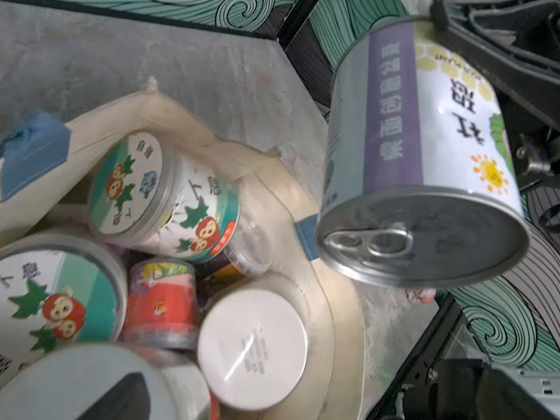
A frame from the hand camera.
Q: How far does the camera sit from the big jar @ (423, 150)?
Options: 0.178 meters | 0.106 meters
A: 0.106 meters
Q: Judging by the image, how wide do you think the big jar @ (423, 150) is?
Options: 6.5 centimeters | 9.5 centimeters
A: 6.5 centimeters
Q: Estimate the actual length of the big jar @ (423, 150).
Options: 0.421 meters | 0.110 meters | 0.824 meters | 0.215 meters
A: 0.110 meters
